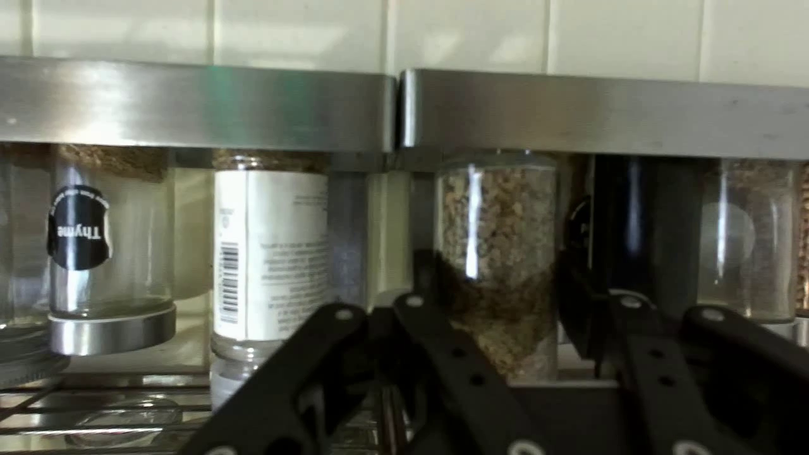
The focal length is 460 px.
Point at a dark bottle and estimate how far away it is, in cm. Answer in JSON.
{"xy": [645, 214], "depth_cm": 18.3}
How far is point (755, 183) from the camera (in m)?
0.183
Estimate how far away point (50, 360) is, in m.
0.190
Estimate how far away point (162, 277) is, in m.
0.193
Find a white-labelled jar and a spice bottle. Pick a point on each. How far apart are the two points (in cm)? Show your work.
White-labelled jar: pixel (272, 252), depth ~ 15.6 cm
Spice bottle: pixel (497, 214), depth ~ 14.0 cm
Difference in the image plane ~ 7.3 cm
Depth difference = 15.6 - 14.0 = 1.6 cm
Total distance = sqrt(difference in the image plane**2 + depth difference**2) = sqrt(7.3**2 + 1.6**2) = 7.5 cm
